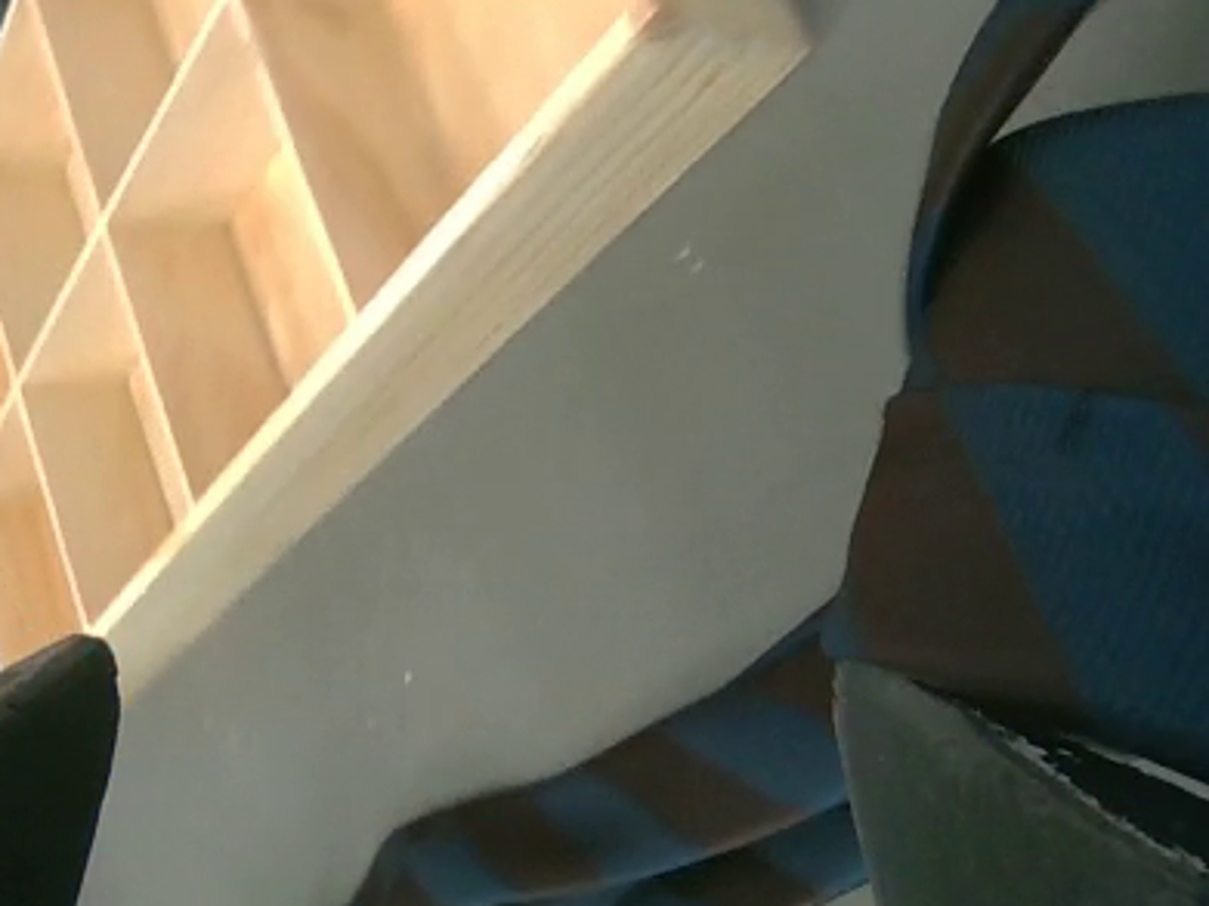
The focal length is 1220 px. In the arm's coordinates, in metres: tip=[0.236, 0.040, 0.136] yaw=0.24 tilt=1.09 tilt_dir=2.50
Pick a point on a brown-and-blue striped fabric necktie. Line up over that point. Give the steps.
Brown-and-blue striped fabric necktie: pixel (1173, 527)
Going straight down, the gripper lands at: (999, 551)
Error right in the image: about 0.056 m
Error up in the image: about 0.017 m
Image right, in the arm's axes = (cos(yaw), sin(yaw)) = (cos(0.24), sin(0.24)) = (0.971, 0.238)
Image up, in the arm's axes = (-sin(yaw), cos(yaw)) = (-0.238, 0.971)
Move = error right * image right + error up * image up = 0.056 * (0.971, 0.238) + 0.017 * (-0.238, 0.971) = (0.050, 0.030) m
Target = tip + move = (0.236, 0.040) + (0.050, 0.030) = (0.286, 0.070) m
Distance to move = sqrt(0.050^2 + 0.030^2) = 0.058 m
Lined up before moving (within 0.02 m)? 0.058 >= 0.02, so no
